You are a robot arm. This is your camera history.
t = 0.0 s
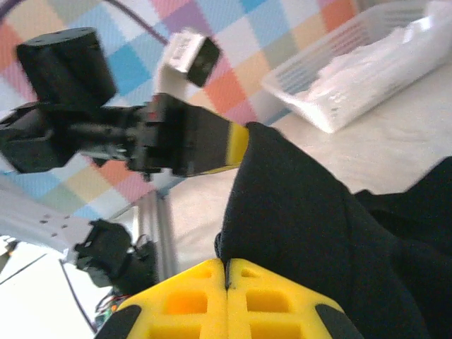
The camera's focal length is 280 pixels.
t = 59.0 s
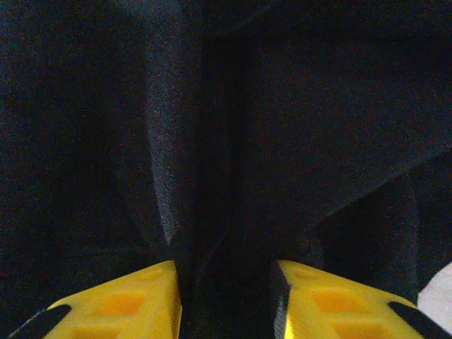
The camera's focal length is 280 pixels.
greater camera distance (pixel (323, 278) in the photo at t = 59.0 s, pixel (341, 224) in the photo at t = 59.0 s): pixel (341, 224) in the photo at t = 59.0 s
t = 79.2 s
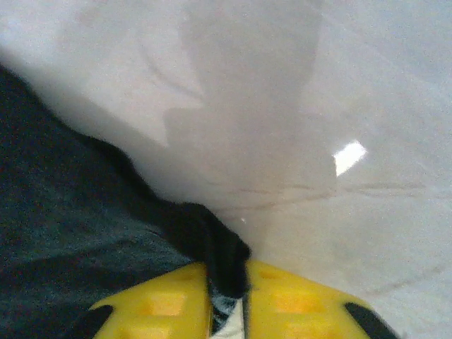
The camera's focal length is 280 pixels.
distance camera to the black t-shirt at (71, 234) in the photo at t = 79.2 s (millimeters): 84
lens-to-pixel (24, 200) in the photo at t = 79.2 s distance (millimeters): 80
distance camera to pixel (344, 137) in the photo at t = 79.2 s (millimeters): 71
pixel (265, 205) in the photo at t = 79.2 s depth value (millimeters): 82
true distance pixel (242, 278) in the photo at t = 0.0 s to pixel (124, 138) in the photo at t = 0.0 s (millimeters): 213
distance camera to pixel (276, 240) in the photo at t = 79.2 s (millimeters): 87
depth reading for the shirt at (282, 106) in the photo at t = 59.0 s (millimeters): 104
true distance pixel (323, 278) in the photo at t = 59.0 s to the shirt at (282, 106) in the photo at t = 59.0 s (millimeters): 61
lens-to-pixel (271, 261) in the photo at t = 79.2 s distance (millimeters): 91
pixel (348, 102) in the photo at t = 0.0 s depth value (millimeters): 523
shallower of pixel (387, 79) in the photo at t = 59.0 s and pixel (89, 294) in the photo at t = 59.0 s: pixel (89, 294) in the photo at t = 59.0 s
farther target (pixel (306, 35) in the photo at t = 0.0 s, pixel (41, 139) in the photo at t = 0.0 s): pixel (306, 35) in the photo at t = 0.0 s
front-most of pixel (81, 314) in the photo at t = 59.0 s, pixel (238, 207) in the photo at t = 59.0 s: pixel (81, 314) in the photo at t = 59.0 s
